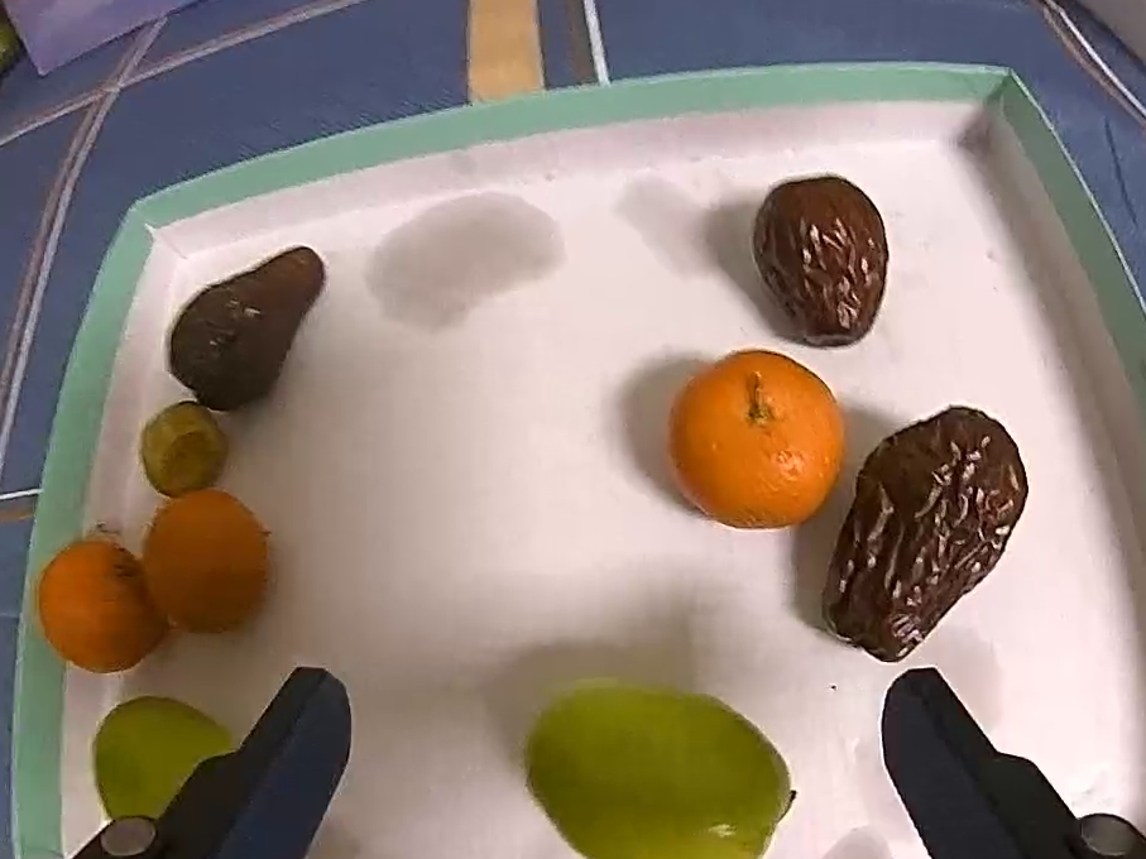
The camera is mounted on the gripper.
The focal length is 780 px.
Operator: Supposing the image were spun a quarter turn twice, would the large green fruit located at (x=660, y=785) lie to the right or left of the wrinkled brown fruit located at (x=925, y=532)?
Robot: Right
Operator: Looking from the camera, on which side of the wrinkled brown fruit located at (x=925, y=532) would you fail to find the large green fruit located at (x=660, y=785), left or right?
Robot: Right
